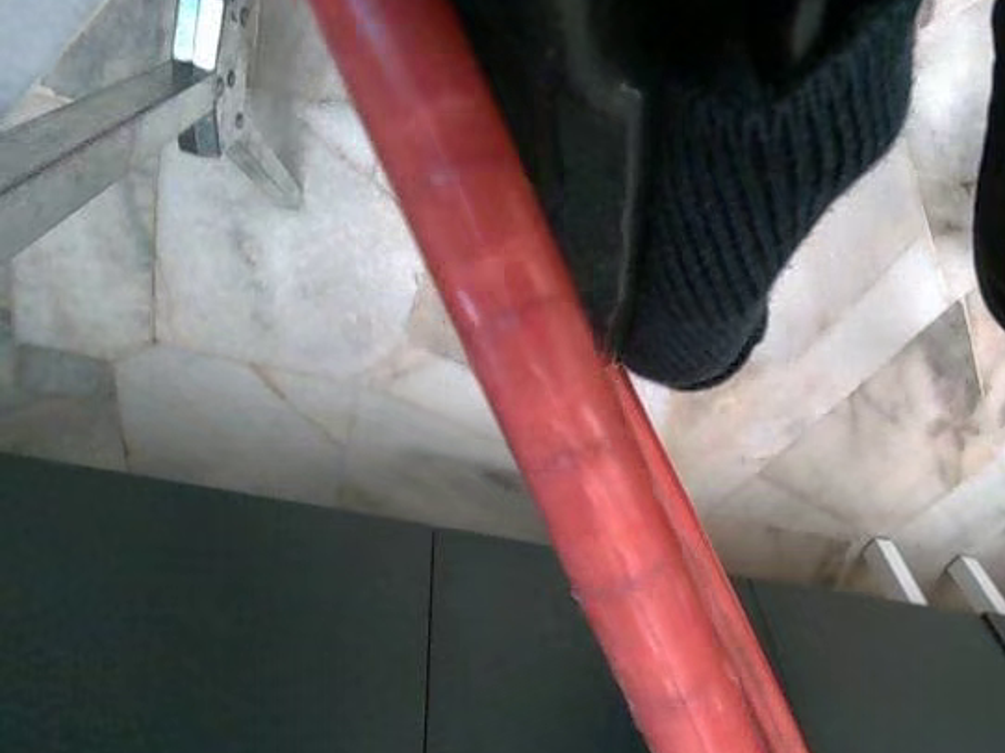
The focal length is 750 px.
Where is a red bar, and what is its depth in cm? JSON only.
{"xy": [555, 436], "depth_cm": 6.1}
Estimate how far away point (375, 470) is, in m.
0.802
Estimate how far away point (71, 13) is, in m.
0.664
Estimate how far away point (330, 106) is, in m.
0.757
